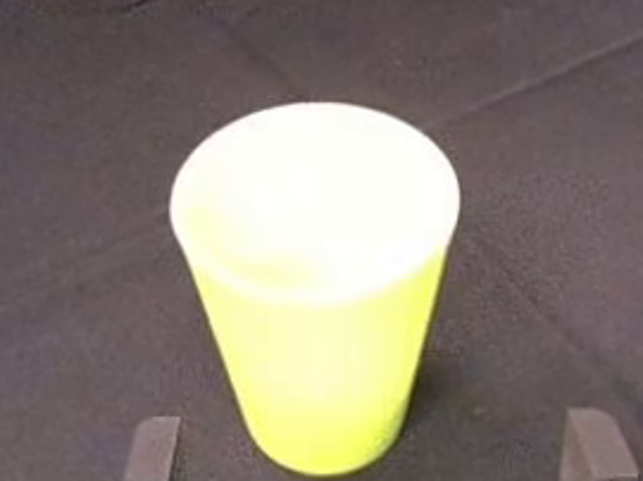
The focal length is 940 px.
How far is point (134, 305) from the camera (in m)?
0.29
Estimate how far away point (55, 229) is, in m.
0.32
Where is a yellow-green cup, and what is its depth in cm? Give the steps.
Location: (313, 208)
Edges: (253, 440), (340, 106)
Size in the image = √((340 - 253)² + (440 - 106)²) = 345 px
Real size ≈ 9.0 cm
Distance from the camera = focal length · real size / size in the image = 940 · 9.0 / 345 = 24.5 cm
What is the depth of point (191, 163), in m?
0.22
